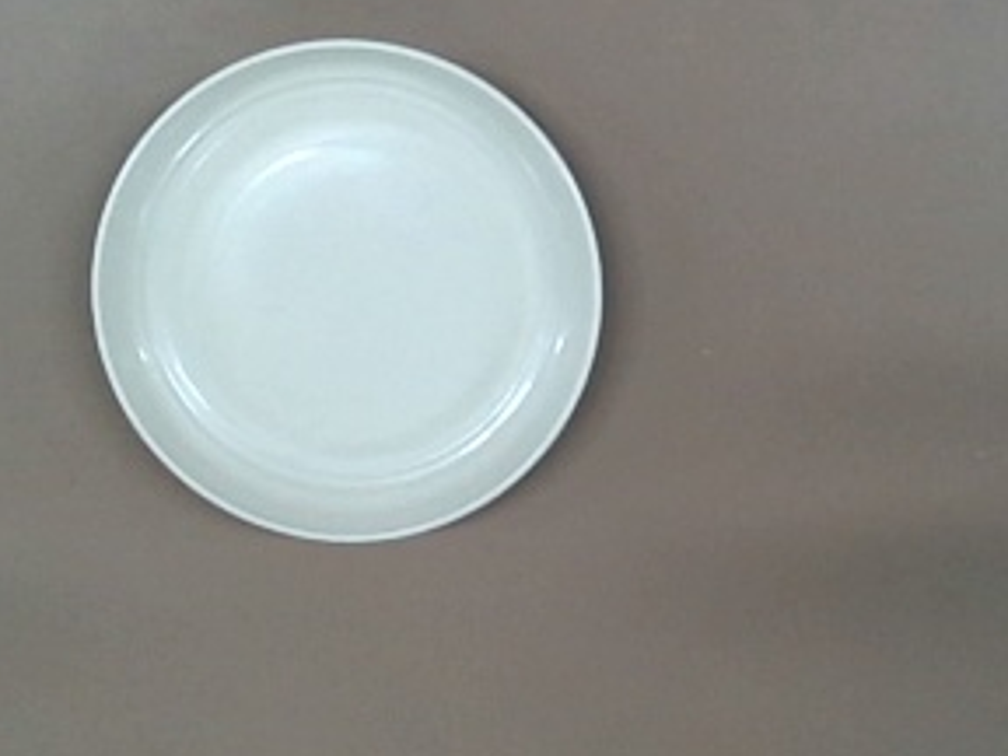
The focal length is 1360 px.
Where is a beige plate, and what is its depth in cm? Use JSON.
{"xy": [348, 292], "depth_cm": 55.0}
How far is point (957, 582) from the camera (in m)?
0.580
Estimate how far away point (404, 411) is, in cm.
55.9
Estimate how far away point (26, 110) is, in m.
0.541
